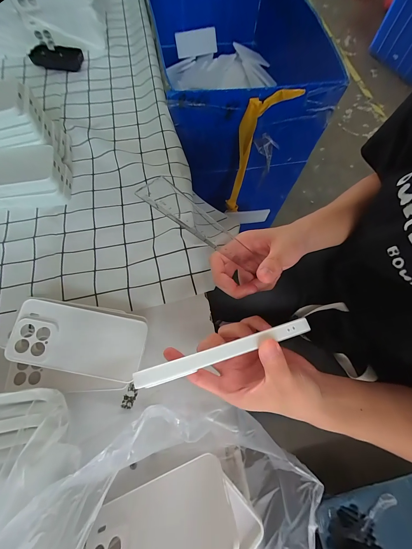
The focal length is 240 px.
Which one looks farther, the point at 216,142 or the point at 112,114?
the point at 216,142

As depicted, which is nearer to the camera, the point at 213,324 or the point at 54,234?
the point at 213,324

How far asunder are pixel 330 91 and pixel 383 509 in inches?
44.05

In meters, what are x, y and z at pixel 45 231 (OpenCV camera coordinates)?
(-0.260, -0.069, 0.383)

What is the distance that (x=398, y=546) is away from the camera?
0.669 meters

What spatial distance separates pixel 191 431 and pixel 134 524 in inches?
4.49

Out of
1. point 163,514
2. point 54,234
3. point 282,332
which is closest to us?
point 282,332

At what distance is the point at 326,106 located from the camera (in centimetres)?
54.1

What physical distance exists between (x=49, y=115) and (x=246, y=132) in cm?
42.3

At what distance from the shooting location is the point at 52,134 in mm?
409

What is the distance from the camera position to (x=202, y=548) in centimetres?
20.0

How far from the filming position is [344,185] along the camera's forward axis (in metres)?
1.265

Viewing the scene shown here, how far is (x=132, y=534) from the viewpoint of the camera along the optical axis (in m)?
0.226

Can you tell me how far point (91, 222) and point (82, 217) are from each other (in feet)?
0.065

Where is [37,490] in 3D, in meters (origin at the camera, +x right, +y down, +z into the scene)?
(-0.140, 0.181, 0.197)

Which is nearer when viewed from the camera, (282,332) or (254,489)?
(282,332)

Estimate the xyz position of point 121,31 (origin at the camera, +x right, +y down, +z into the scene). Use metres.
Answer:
(-0.217, -0.624, 0.605)

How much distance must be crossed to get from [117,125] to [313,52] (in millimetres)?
1087

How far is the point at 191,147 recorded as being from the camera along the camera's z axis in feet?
1.916

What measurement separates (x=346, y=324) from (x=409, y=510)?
784 mm

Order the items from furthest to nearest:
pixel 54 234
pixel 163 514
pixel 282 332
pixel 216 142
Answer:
pixel 216 142 → pixel 54 234 → pixel 163 514 → pixel 282 332

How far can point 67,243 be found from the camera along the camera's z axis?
377mm

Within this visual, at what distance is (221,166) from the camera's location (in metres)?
0.653
